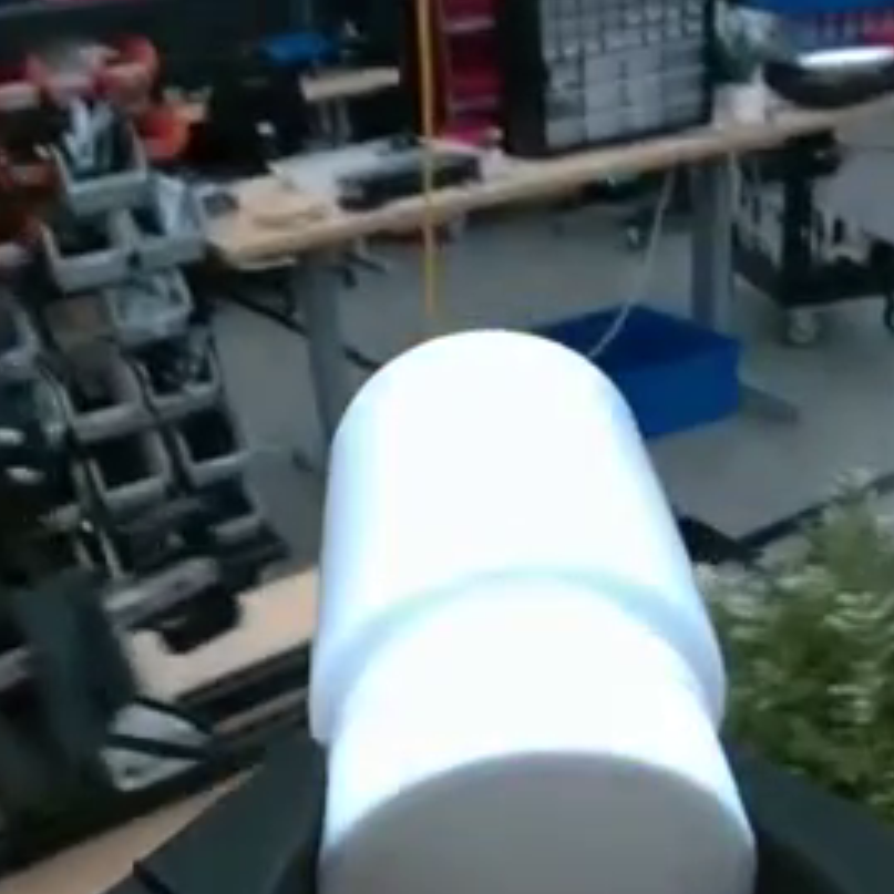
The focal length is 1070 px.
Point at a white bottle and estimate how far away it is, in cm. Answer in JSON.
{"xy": [536, 869], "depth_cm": 7.8}
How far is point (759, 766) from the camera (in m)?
0.096
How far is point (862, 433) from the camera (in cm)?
288.9
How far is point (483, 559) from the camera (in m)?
0.089
